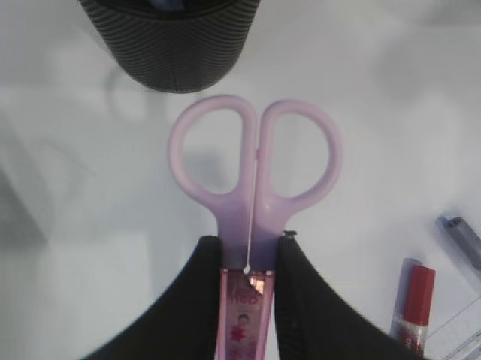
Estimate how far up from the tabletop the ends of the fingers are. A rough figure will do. 91mm
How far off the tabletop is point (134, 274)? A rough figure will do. 0mm
